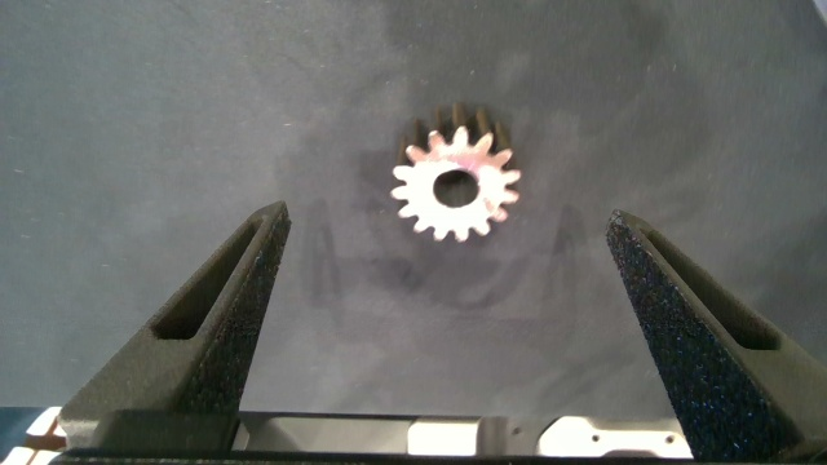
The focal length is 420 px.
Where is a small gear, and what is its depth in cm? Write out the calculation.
Location: (460, 156)
Opposite edges: (399, 180), (506, 186)
Size in the image = sqrt((506 - 399)**2 + (186 - 180)**2) = 107 px
Actual size ~ 3.5 cm
Depth = focal length * actual size / size in the image = 420 * 3.5 / 107 = 13.7 cm
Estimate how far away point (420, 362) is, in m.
0.226
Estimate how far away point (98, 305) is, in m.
0.209
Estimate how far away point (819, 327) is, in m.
0.202
